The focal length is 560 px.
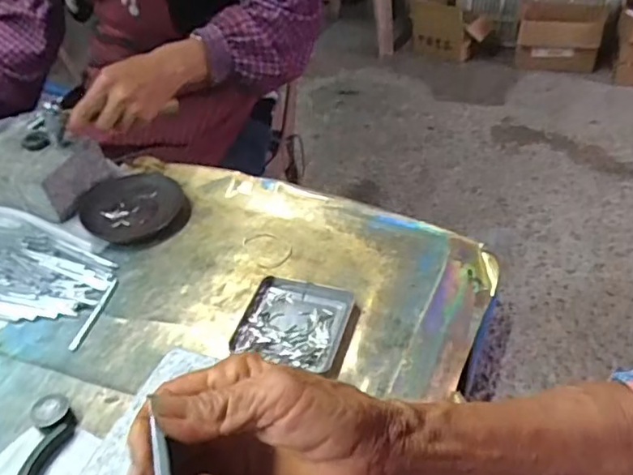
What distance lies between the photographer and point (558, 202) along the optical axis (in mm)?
1464

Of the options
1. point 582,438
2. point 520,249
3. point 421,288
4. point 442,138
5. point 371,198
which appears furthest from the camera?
point 442,138

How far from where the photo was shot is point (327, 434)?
234 mm

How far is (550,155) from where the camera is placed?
1604mm

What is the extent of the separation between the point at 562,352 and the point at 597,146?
786mm

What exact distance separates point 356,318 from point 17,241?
41.2 centimetres

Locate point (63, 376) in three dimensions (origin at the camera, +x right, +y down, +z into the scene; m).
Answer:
(-0.229, 0.126, 0.505)

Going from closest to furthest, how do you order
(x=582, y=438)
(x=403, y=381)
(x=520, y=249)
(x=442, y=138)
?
(x=582, y=438)
(x=403, y=381)
(x=520, y=249)
(x=442, y=138)

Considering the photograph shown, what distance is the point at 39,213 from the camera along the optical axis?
26.82 inches

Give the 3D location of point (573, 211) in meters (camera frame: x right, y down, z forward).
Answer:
(0.660, -0.066, 1.430)

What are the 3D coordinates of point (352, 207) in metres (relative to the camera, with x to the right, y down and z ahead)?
(0.042, -0.035, 0.637)

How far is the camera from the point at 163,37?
2.854 feet

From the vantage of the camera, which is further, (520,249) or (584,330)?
(520,249)

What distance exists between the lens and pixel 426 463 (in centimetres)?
26.1

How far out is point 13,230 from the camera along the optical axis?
667 millimetres

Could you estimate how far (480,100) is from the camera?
2.011m

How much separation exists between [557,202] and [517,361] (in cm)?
54.7

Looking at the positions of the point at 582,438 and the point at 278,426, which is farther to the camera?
the point at 582,438

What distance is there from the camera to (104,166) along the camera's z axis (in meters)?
0.749

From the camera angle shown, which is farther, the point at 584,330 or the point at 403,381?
the point at 584,330

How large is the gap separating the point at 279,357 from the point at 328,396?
10.42 inches

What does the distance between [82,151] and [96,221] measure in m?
0.107

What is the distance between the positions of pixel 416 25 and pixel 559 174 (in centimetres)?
126.0
